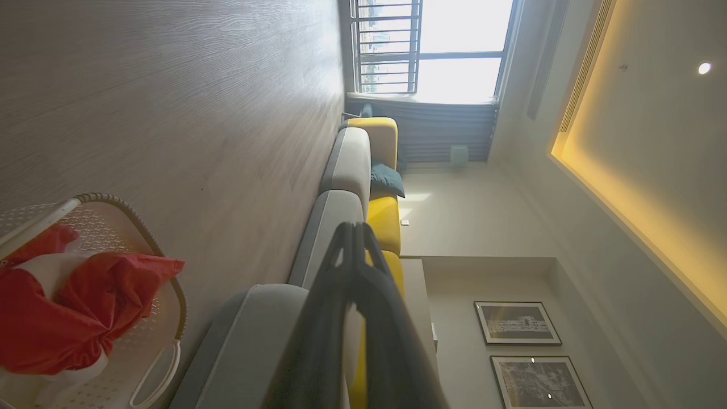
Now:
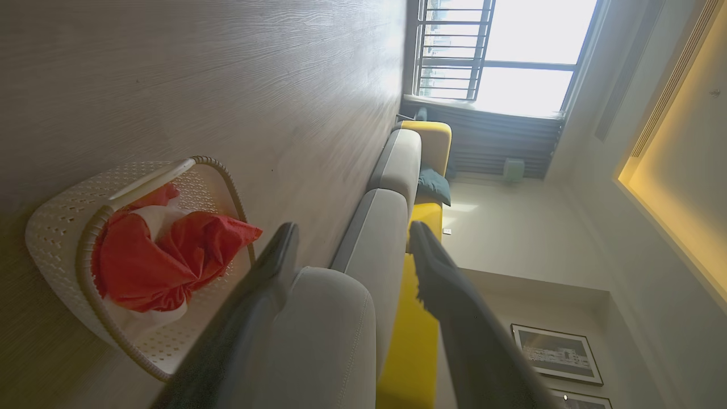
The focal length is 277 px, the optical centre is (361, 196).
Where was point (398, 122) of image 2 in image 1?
[345, 121]
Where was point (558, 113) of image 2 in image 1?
[492, 98]
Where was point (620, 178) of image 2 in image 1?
[553, 152]
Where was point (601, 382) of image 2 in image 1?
[559, 341]
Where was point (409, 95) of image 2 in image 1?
[352, 93]
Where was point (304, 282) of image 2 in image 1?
[253, 302]
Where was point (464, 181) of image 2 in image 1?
[415, 171]
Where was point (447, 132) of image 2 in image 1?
[393, 126]
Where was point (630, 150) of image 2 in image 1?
[558, 126]
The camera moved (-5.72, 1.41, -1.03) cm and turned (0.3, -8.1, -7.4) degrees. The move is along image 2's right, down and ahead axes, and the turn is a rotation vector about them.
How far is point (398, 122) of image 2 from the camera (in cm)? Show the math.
In image 1: (345, 121)
Lens distortion: small
With the camera's turn undone = (345, 121) rotated by (-0.3, 8.1, 7.4) degrees = (394, 123)
Disparity in x = 394 - 398 = -4 px, too small to triangulate
Depth: about 312.3 cm
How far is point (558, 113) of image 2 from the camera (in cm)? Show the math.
In image 1: (492, 98)
Lens distortion: small
With the camera's turn undone = (492, 98) rotated by (-0.3, 8.1, 7.4) degrees = (556, 113)
Disparity in x = 556 - 558 = -2 px, too small to triangulate
Depth: about 348.0 cm
